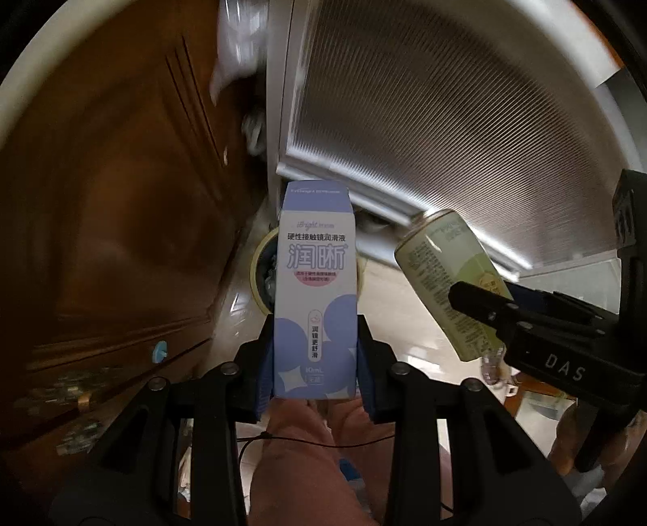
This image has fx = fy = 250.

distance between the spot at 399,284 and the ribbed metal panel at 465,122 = 65.6cm
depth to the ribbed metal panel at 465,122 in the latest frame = 18.0cm
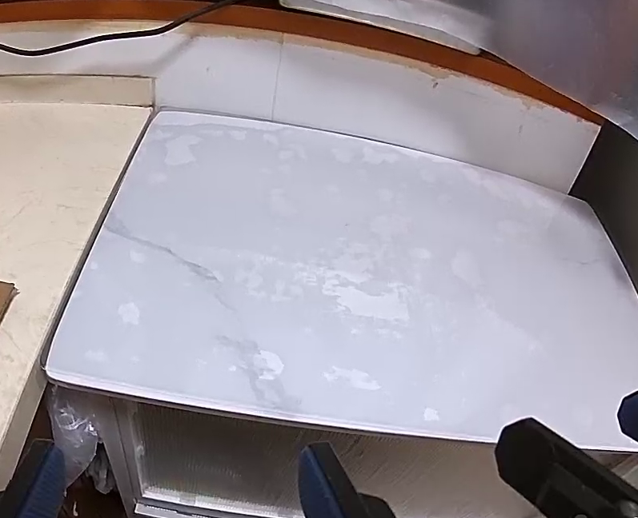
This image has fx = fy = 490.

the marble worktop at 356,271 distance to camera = 47.4cm
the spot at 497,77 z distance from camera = 59.1cm
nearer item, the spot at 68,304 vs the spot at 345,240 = The spot at 68,304
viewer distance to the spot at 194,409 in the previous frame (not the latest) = 6.1cm
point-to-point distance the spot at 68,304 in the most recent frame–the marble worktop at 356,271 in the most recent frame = 26.6cm
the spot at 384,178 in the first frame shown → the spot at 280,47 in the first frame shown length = 21.6cm
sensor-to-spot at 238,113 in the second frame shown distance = 63.3cm
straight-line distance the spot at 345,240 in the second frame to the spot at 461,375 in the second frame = 17.8cm
